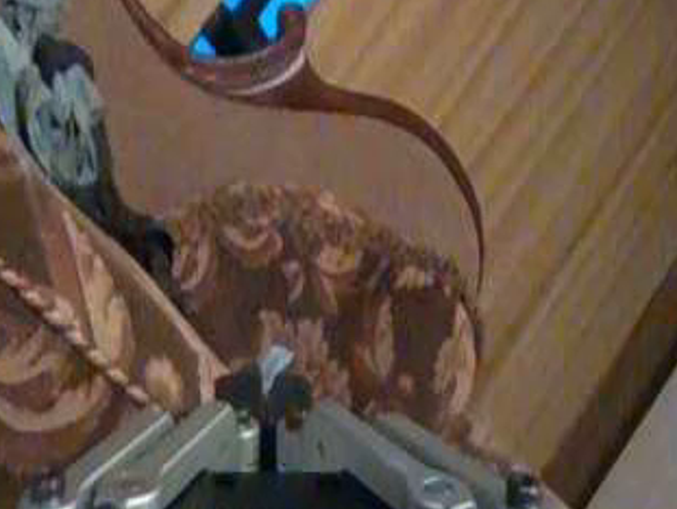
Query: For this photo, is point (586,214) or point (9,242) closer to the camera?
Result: point (9,242)
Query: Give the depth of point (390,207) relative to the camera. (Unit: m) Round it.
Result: 1.9
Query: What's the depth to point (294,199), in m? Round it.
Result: 1.5
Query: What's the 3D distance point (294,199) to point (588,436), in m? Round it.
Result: 2.3
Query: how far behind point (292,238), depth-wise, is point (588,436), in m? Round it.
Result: 1.9
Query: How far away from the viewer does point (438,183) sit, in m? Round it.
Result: 2.0
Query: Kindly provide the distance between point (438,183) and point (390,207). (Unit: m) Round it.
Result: 0.2
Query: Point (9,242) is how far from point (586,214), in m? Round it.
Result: 2.7
